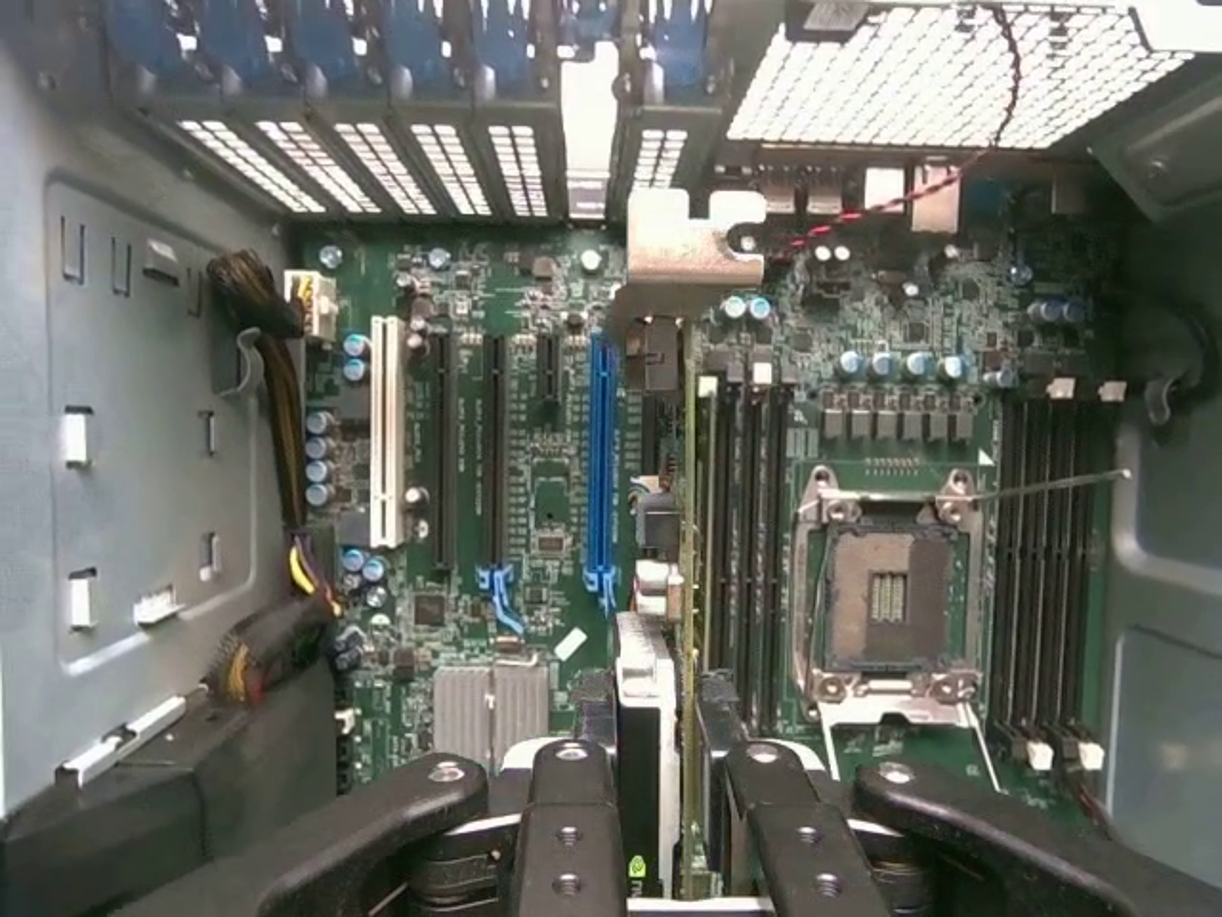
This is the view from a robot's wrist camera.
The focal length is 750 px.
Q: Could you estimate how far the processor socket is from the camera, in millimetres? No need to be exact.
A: 301 millimetres
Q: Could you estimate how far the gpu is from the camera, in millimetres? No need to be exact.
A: 130 millimetres
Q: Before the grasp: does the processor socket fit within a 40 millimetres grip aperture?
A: no
